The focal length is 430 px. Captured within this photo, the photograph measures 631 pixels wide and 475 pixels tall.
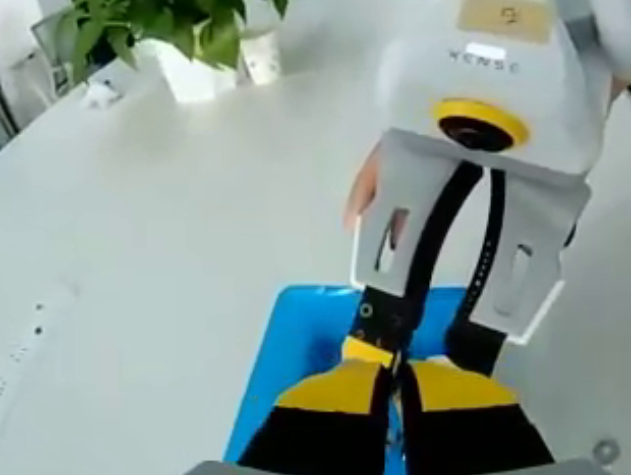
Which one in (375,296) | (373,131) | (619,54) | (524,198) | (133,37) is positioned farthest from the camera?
(133,37)

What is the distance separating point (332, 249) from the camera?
0.352 metres

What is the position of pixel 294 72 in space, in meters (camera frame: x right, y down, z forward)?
(-0.040, -0.264, 0.662)

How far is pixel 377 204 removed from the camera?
6.71 inches

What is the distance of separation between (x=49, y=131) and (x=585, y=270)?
0.944m

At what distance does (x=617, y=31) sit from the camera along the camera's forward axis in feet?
0.287

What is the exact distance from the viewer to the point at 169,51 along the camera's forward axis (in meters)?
0.590

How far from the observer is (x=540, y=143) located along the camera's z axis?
0.361 ft

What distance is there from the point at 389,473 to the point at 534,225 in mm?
156

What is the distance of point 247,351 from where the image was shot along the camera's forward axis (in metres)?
0.298

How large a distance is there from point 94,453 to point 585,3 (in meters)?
0.365

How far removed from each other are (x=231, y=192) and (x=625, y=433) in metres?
0.404

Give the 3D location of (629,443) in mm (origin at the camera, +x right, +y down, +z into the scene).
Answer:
(166, 126, 175)

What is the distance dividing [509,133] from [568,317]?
0.201m

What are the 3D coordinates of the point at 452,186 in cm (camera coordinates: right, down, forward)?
(5.4, -1.9, 16.2)

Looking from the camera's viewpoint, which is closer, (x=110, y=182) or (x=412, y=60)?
(x=412, y=60)

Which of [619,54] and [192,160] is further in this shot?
[192,160]

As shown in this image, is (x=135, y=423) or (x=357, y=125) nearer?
(x=135, y=423)

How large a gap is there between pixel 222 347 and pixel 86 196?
34.1cm

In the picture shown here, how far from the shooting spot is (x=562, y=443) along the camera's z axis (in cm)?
19.3

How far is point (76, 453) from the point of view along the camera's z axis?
0.254 m

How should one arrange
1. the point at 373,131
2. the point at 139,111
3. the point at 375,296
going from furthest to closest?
1. the point at 139,111
2. the point at 373,131
3. the point at 375,296

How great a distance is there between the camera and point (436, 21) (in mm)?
101
